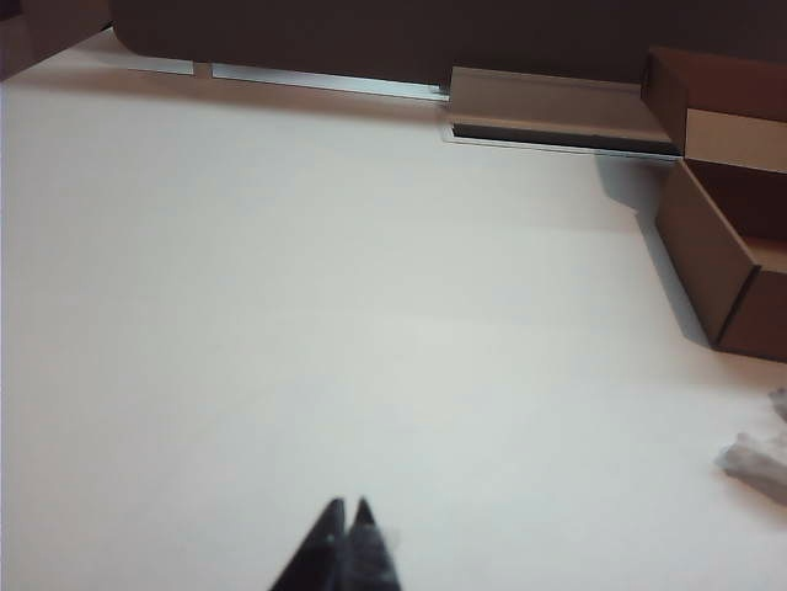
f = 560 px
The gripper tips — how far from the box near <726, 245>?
Approximately 14 inches.

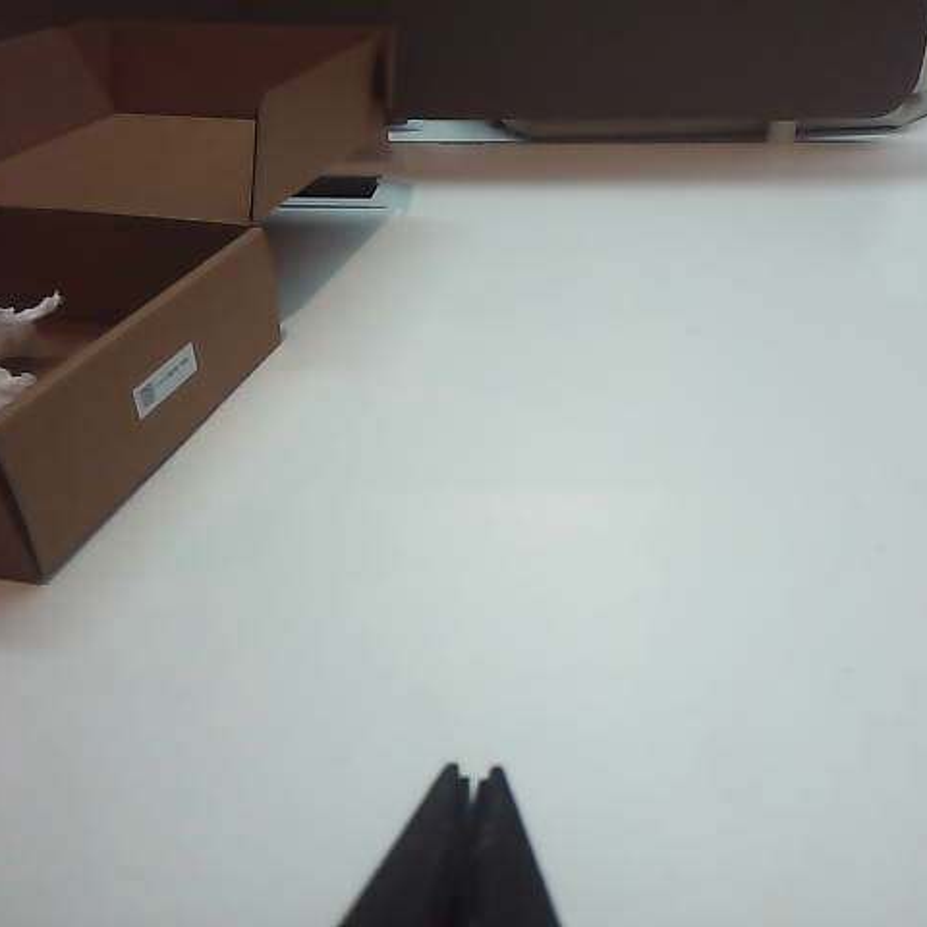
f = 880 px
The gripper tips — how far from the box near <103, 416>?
Approximately 11 inches.

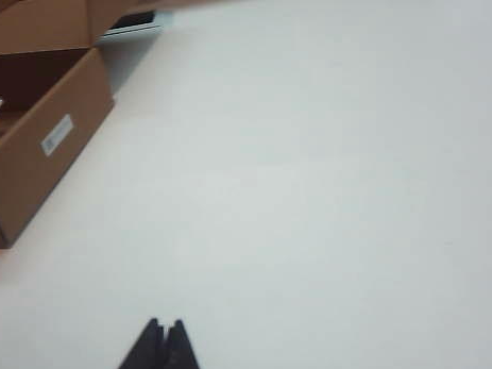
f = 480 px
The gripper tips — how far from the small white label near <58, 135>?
Approximately 12 inches.

